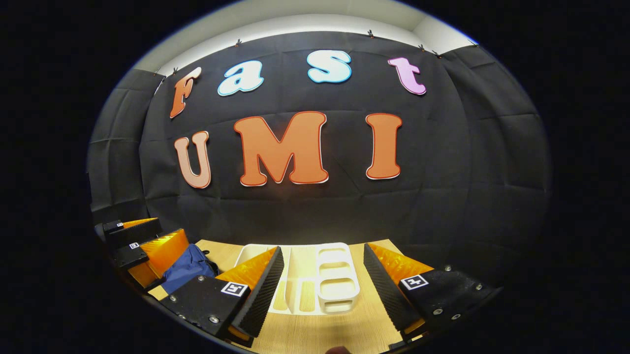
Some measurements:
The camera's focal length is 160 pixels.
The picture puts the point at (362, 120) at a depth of 22.1 inches.
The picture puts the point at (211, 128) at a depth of 22.9 inches.
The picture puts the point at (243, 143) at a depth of 22.9 inches.
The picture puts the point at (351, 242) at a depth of 27.1 inches.
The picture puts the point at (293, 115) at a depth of 22.1 inches.
